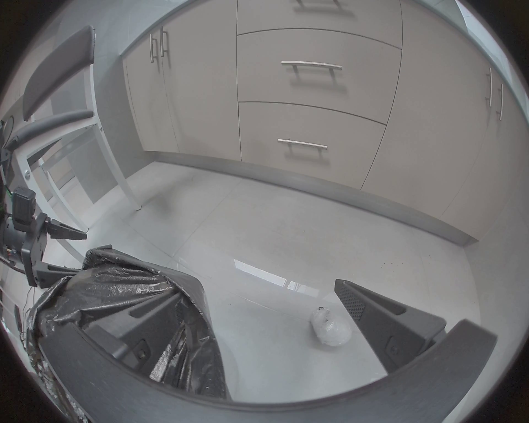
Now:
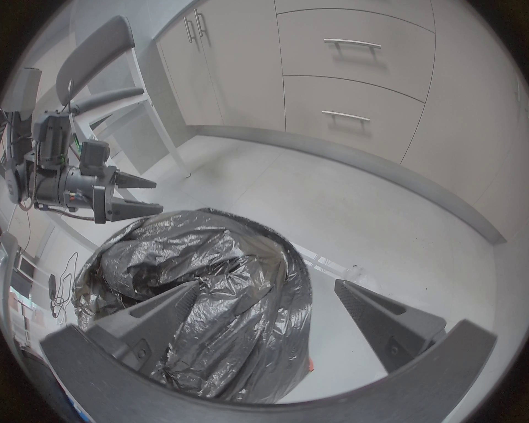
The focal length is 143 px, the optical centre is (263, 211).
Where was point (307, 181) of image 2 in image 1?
[265, 213]
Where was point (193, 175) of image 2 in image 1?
[144, 208]
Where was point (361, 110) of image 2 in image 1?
[318, 137]
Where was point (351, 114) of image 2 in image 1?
[308, 142]
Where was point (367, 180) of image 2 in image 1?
[328, 208]
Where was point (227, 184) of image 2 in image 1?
[179, 220]
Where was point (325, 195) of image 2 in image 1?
[284, 229]
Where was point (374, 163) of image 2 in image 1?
[334, 190]
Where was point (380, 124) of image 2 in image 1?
[338, 151]
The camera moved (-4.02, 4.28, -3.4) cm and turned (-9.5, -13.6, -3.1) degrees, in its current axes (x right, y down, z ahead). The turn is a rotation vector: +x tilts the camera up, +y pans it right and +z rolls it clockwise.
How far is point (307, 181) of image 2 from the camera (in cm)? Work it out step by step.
Match in image 1: (265, 213)
Lens distortion: small
With the camera's turn undone = (265, 213) rotated by (9.5, 13.6, 3.1) degrees = (301, 190)
Disparity in y = 190 - 181 = 9 px, too small to triangulate
Depth by eye ≈ 51.8 cm
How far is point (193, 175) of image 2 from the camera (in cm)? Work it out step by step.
Match in image 1: (144, 208)
Lens distortion: too large to triangulate
Depth by eye ≈ 64.6 cm
